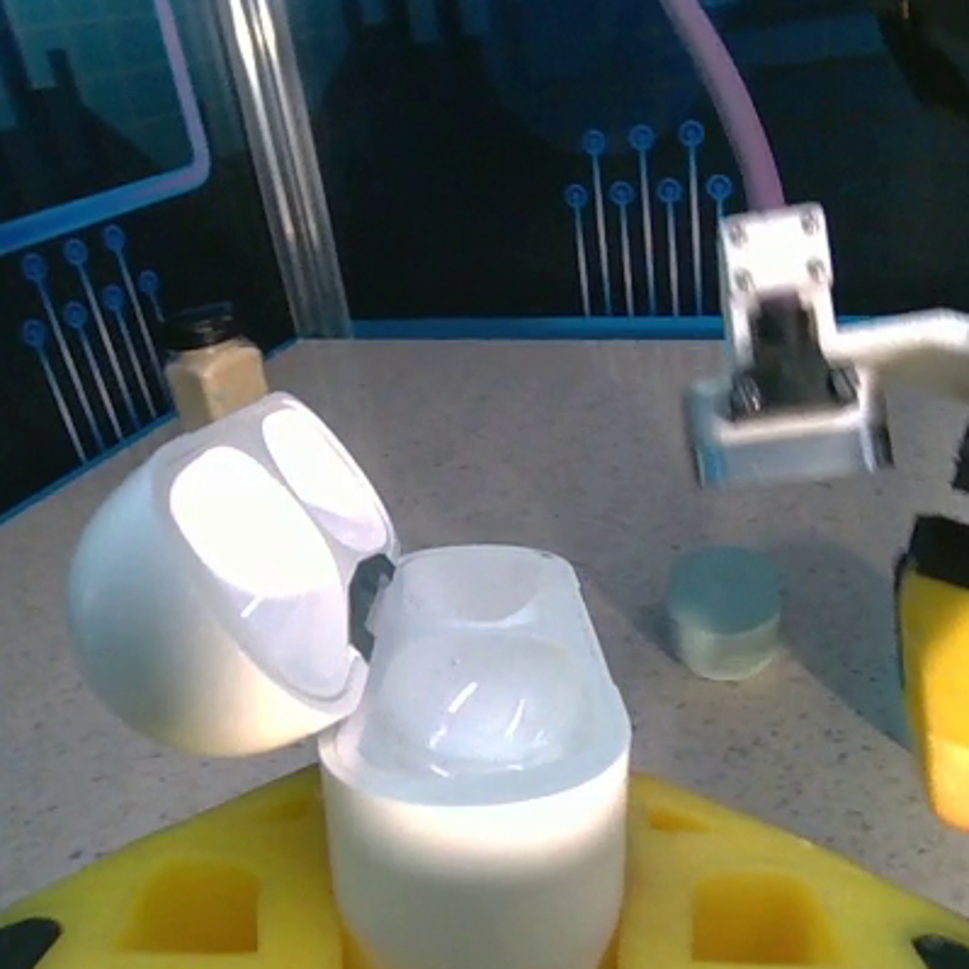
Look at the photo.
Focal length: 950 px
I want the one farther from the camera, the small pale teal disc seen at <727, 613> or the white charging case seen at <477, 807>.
small pale teal disc

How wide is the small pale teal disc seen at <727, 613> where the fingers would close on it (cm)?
4.0

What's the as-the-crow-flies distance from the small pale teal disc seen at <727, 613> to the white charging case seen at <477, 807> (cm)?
29.7

